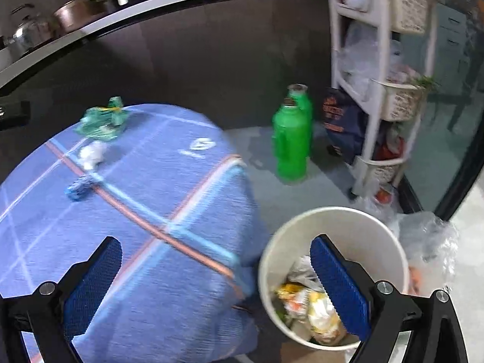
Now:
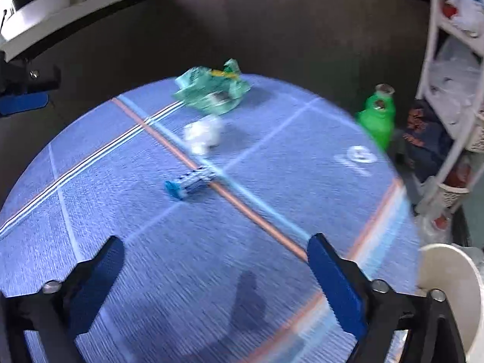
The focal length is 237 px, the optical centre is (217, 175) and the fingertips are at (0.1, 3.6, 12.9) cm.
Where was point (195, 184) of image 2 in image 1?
[81, 187]
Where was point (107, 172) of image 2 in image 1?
[37, 194]
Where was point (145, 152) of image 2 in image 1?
[61, 175]
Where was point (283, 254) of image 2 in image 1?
[126, 222]
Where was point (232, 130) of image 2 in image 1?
[115, 149]
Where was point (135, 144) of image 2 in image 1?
[56, 171]
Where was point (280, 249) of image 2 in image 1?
[123, 218]
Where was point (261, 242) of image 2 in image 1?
[114, 217]
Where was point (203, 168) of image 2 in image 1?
[86, 176]
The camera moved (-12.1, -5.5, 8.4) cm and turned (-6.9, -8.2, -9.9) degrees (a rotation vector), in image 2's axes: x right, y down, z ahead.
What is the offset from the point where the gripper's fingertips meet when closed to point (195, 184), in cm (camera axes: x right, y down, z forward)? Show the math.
Same point in image 1: (81, 187)
Lens distortion: too large to triangulate
Depth ≈ 22.5 cm
Right of the camera = (x - centre x) · depth / focal length = (195 - 217) · 22.5 / 237 = -2.1 cm
Down from the camera = (y - centre y) · depth / focal length = (184 - 175) · 22.5 / 237 = 0.9 cm
From the fingertips = (right, down, depth) - fingertips = (-2.1, 0.9, 22.5) - (0.1, 3.6, 12.9) = (-2.2, -2.7, 9.6) cm
Between the fingers? no
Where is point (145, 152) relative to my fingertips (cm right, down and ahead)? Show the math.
Same point in image 1: (61, 175)
Lens distortion: too large to triangulate
Depth ≈ 29.2 cm
Right of the camera ≈ -9.1 cm
Down from the camera ≈ -2.8 cm
From the fingertips = (right, down, depth) - fingertips = (-9.1, -2.8, 29.2) - (0.1, 3.6, 12.9) = (-9.2, -6.4, 16.3) cm
Between the fingers? no
